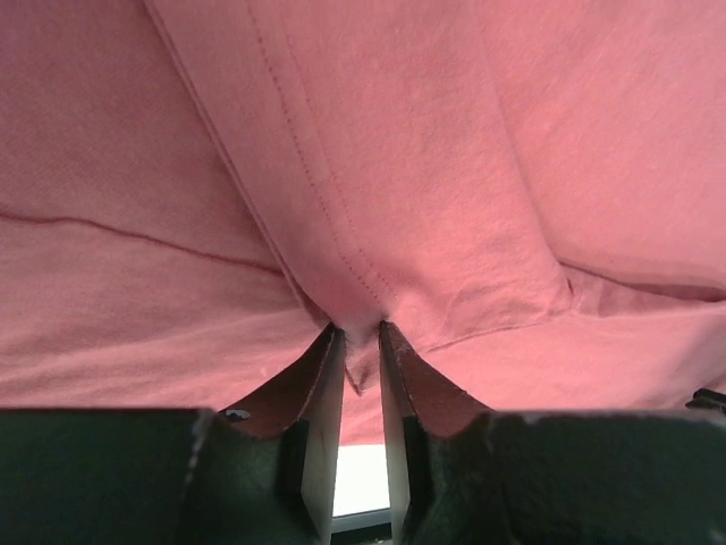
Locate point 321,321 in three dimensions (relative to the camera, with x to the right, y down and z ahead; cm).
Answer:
(-1.4, 1.5, 15.5)

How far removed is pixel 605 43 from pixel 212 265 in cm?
13.3

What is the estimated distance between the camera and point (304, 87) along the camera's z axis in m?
0.11

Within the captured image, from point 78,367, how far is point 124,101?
7.9cm

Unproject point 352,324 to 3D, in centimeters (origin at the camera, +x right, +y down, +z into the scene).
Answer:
(-0.3, 1.6, 15.7)

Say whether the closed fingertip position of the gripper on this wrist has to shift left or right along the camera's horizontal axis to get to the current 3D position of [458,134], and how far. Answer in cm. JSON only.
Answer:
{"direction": "right", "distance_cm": 3.0}

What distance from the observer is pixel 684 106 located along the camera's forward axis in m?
0.16

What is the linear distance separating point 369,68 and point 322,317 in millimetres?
79

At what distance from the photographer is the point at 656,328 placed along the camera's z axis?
0.26m

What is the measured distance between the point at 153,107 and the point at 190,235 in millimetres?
33

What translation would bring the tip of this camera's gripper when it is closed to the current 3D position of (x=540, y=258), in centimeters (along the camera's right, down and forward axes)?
(6.9, -2.4, 1.9)

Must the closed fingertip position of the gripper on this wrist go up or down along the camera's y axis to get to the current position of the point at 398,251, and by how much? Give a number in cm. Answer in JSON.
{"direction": "up", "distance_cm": 2.6}

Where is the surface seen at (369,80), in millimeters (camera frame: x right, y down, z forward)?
(2, -49, 111)

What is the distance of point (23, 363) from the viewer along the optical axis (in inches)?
4.83

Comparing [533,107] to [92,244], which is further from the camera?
[533,107]

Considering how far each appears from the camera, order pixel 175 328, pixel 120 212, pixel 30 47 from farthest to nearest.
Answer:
1. pixel 175 328
2. pixel 120 212
3. pixel 30 47

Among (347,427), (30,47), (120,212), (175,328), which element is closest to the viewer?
(30,47)

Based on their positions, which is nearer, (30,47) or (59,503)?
(59,503)

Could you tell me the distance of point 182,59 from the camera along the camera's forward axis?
91mm

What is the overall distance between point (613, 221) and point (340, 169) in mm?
129

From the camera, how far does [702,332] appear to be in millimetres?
301

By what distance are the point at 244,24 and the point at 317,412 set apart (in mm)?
79

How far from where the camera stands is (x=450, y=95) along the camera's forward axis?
0.12 meters

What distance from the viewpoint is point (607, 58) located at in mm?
137

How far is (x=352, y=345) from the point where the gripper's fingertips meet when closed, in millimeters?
16

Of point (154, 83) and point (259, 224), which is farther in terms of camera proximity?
point (259, 224)

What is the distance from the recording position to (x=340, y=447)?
211mm
